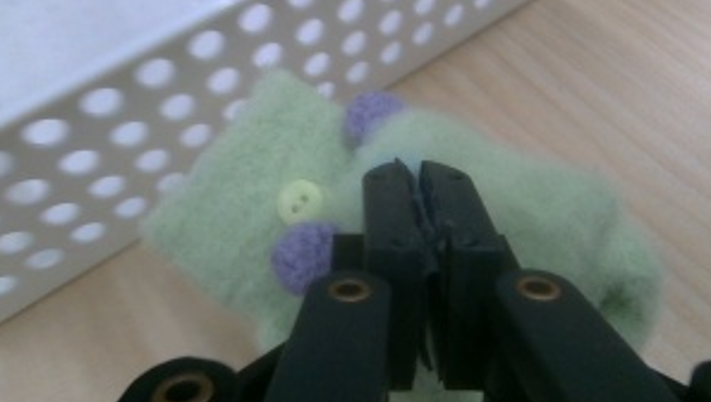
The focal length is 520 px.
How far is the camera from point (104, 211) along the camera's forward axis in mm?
162

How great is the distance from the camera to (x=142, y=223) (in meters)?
0.18

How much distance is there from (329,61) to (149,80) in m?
0.06

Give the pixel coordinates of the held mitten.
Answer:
(312, 199)

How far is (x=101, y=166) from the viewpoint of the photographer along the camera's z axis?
5.76 inches

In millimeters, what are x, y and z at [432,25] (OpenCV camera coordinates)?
(29, -66, 191)

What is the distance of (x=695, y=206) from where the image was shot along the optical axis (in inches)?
6.95

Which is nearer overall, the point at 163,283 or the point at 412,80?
the point at 163,283

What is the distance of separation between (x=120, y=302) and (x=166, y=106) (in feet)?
0.25

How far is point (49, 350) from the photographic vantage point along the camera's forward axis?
0.18 meters

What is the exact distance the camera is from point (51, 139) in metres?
0.13

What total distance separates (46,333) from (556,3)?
23.8 cm

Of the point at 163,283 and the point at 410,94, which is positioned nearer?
the point at 163,283

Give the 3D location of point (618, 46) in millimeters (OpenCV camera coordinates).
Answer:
(109, -64, 210)

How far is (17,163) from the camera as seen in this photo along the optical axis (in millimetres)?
127

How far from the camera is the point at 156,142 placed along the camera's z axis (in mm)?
152

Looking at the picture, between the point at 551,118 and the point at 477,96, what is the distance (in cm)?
3.0

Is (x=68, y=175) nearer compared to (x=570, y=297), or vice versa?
(x=570, y=297)
